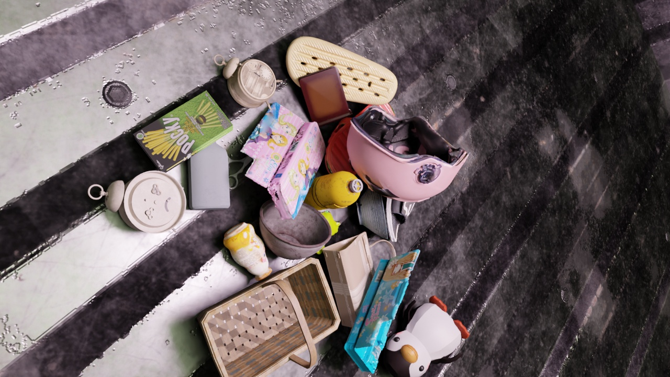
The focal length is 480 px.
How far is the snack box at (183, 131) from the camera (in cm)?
84.3
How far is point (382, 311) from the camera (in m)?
0.935
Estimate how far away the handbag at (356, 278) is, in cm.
106.2
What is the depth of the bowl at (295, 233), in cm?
93.4
